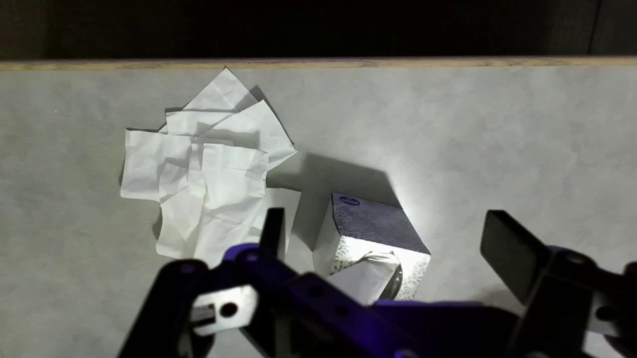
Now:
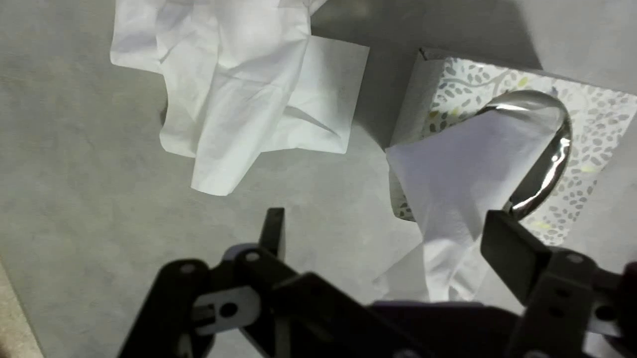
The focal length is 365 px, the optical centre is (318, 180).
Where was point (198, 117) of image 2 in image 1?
[188, 238]
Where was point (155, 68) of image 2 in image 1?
[152, 198]
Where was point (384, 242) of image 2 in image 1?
hidden
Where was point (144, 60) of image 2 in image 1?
[147, 197]
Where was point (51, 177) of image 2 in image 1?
[52, 267]
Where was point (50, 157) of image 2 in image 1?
[54, 253]
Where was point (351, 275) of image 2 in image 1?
hidden
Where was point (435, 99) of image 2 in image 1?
[336, 254]
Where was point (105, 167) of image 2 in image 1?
[102, 260]
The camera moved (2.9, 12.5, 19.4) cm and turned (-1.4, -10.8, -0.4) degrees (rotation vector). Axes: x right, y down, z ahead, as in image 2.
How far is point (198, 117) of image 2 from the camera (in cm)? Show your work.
In image 1: (188, 238)
Lens distortion: small
Corrected for the turn = (188, 238) rotated by (1.4, 10.8, 0.4) degrees = (261, 226)
Disparity in y = 226 - 117 = 109 px
Pixels from centre = 226 - 180 = 46 px
Depth = (focal length × move down - pixels from centre × move ahead) / disparity = (365 × 12.5 - 46 × 19.4) / 109 = (4562.5 - 892.4) / 109 = 3670.1 / 109 = 33.7 cm
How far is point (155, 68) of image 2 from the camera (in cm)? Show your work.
In image 1: (152, 198)
Lens distortion: small
Corrected for the turn = (152, 198) rotated by (1.4, 10.8, 0.4) degrees = (229, 187)
Disparity in y = 187 - 68 = 119 px
Pixels from centre = 187 - 180 = 7 px
Depth = (focal length × move down - pixels from centre × move ahead) / disparity = (365 × 12.5 - 7 × 19.4) / 119 = (4562.5 - 135.8) / 119 = 4426.7 / 119 = 37.2 cm
